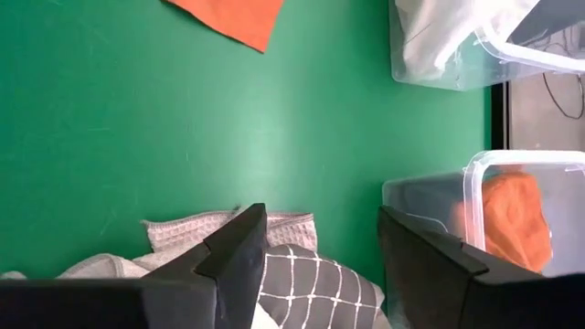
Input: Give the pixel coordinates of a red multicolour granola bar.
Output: The camera can't see the red multicolour granola bar from here.
Input: Is the spot at pixel (273, 86) out past 20 centimeters from the camera? Reply YES or NO.
Output: YES.
Input: In this picture, how far from the camera is the white-and-grey checked towel located at (314, 283)? Report lengths in centimetres.
Output: In camera coordinates, the white-and-grey checked towel located at (314, 283) has a depth of 28.0 centimeters.
